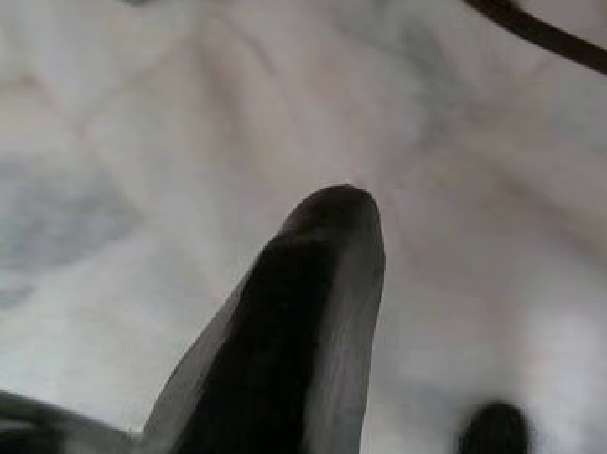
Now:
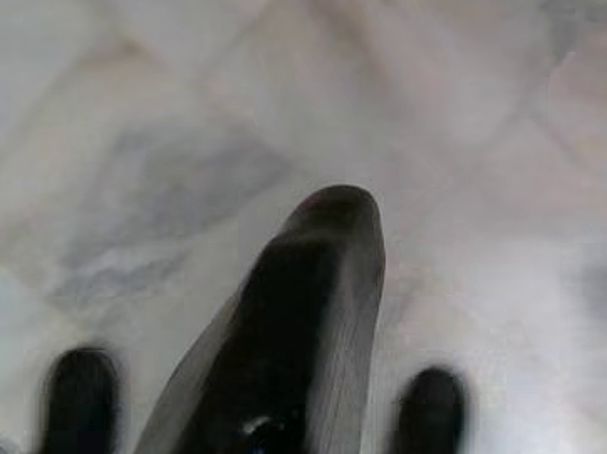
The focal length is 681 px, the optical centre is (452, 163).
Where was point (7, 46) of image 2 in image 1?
out of view
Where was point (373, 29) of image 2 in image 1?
[253, 95]
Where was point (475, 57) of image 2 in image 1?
[343, 140]
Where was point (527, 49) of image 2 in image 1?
[397, 139]
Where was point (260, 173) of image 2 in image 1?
[110, 225]
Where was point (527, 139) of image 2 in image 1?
hidden
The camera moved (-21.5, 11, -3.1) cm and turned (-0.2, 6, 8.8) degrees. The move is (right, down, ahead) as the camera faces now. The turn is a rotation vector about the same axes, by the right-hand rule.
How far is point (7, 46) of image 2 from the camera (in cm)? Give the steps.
Same point in image 1: out of view, so can't triangulate
Depth ≈ 78.1 cm
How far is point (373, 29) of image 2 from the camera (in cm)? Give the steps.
Same point in image 1: (253, 95)
Lens distortion: small
Without the rotation = (253, 95) rotated by (0.2, -6, -8.8) degrees = (164, 128)
Parallax in x = 164 - 373 = -209 px
Pixels from centre = 164 - 452 = -288 px
Depth = (focal length × move right - pixels from centre × move ahead) / parallax = (681 × (-21.5) - (-288) × (-3.1)) / (-209) = (-14641.5 - 892.8) / (-209) = -15534.3 / (-209) = 74.3 cm
